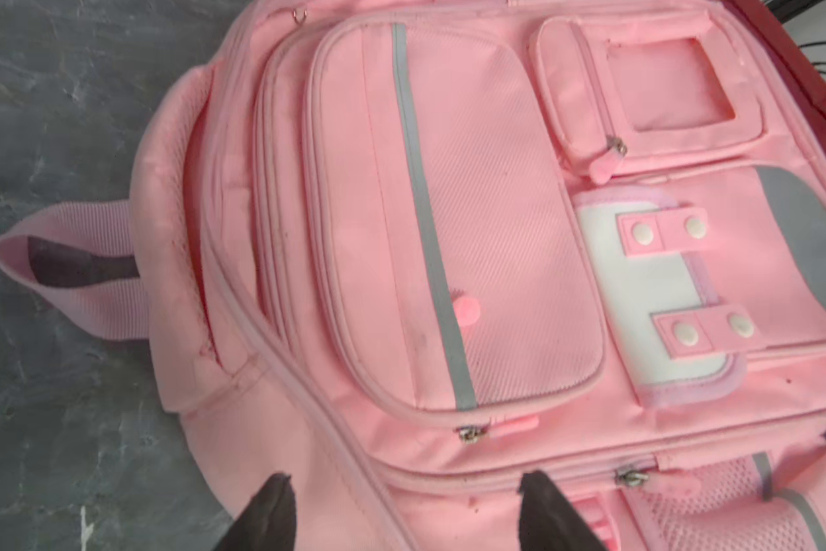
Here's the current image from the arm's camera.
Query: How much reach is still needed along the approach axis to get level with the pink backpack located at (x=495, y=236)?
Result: The forward distance from the fingertips along the approach axis to the pink backpack located at (x=495, y=236) is 13.8 cm.
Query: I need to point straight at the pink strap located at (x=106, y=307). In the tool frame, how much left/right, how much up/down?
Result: Aligning the claw with the pink strap located at (x=106, y=307) in the end effector's frame takes 12.6 cm left and 2.1 cm down.
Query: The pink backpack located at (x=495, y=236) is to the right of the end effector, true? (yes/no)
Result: yes
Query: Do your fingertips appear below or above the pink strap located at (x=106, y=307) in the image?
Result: The fingertips appear below the pink strap located at (x=106, y=307) in the image.
